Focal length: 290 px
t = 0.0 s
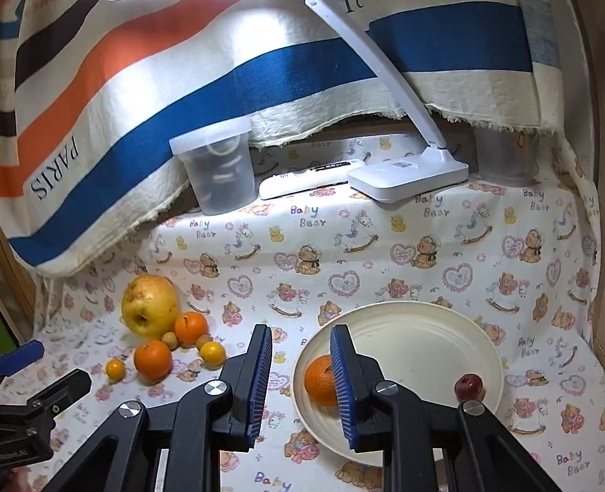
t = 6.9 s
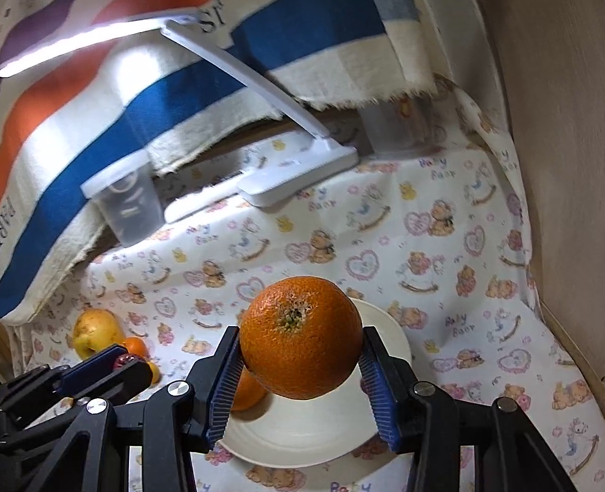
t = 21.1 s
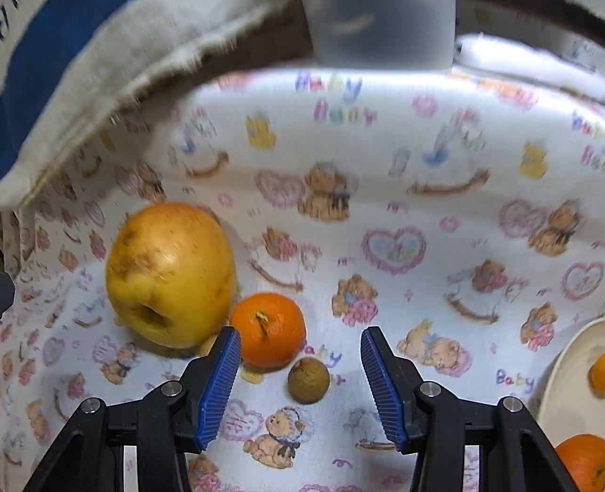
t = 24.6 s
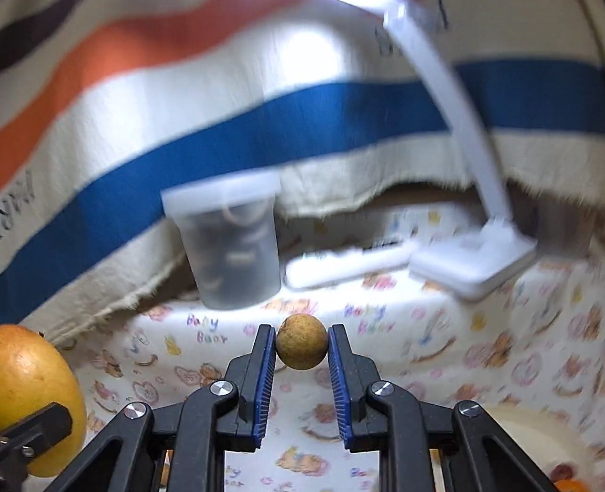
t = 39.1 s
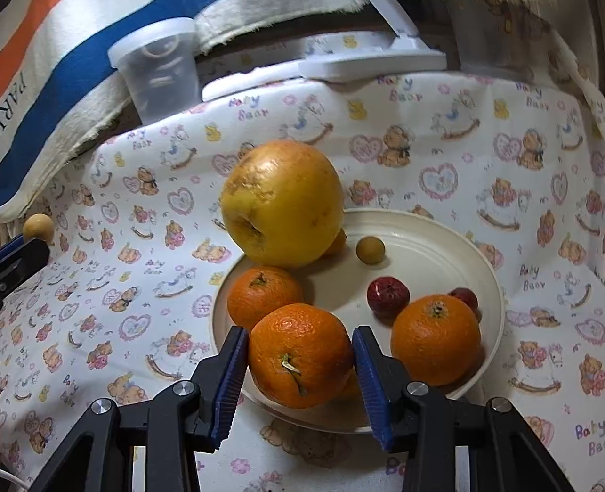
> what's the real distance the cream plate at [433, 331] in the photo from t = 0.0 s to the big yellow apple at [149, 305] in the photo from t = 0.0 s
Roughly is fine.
about 0.34 metres
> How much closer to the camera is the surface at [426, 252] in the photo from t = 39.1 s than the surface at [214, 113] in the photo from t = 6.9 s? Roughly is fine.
0.11 metres
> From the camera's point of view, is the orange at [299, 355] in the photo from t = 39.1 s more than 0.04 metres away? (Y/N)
Y
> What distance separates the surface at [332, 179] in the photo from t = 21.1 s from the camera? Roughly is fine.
about 0.14 metres
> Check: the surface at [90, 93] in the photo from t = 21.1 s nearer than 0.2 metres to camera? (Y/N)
Y
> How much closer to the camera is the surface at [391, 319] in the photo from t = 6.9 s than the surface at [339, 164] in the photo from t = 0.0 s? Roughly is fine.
0.09 metres
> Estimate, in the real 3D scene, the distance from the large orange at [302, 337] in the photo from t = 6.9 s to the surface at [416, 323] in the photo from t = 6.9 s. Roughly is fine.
about 0.23 metres
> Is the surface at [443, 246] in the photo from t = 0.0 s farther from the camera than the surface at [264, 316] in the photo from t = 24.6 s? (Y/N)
Y
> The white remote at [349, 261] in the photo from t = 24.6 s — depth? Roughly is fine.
about 0.26 metres
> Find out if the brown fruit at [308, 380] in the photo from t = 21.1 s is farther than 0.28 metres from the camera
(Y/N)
N
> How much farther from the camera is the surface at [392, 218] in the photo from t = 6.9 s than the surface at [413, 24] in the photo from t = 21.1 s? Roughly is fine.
0.20 metres
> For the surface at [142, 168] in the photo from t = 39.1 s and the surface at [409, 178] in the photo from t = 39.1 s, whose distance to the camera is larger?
the surface at [142, 168] in the photo from t = 39.1 s
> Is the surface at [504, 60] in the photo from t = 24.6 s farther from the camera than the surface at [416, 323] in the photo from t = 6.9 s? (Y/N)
N
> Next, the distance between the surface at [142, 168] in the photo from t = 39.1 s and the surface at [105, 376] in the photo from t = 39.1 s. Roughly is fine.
about 0.22 metres
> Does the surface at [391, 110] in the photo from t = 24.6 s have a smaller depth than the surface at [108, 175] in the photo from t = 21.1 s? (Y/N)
N
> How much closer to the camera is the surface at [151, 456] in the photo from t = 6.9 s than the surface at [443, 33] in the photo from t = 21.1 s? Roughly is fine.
0.05 metres
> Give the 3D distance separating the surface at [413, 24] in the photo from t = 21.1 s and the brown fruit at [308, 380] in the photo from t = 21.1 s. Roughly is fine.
about 0.18 metres
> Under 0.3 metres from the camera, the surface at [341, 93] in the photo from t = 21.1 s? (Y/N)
Y
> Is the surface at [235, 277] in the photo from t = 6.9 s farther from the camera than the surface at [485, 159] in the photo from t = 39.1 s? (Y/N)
Y
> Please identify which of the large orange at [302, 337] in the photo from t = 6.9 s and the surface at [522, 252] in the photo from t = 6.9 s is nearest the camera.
the large orange at [302, 337] in the photo from t = 6.9 s
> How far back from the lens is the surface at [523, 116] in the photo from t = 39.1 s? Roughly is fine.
about 0.18 metres
